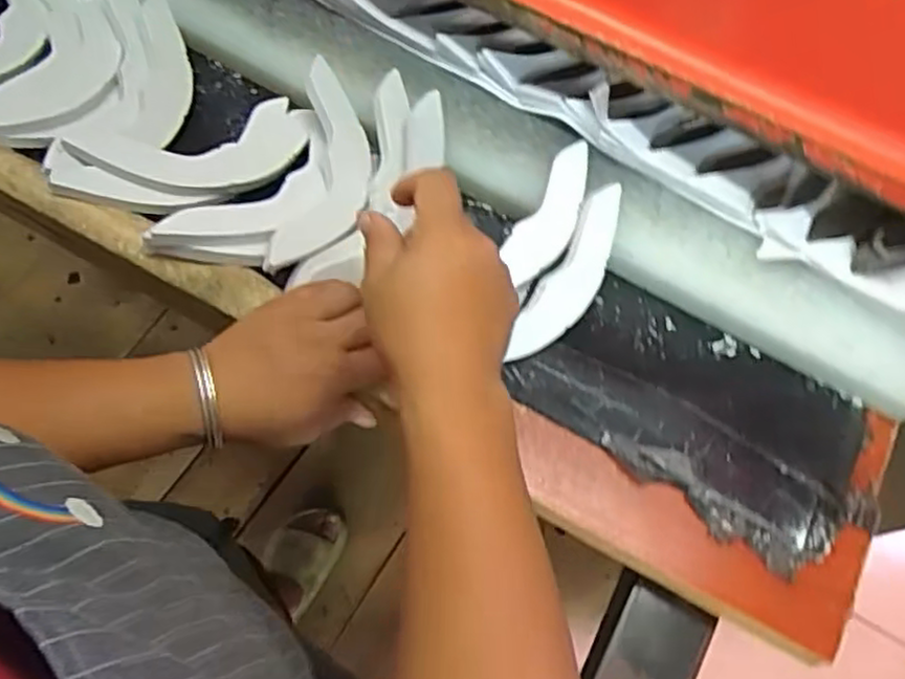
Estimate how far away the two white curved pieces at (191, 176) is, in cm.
55.8
